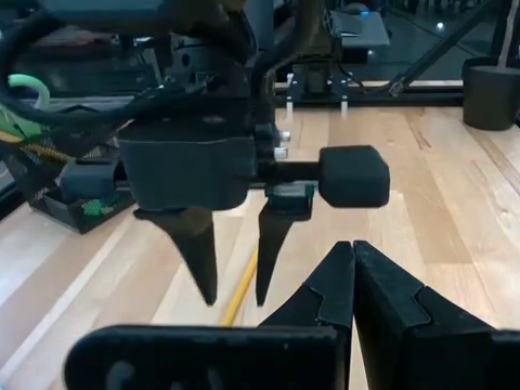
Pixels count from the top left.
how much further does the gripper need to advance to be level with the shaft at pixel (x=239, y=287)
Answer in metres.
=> 0.170 m
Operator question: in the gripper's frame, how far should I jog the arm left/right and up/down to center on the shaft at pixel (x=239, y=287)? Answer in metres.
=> 0.076 m left, 0.126 m down
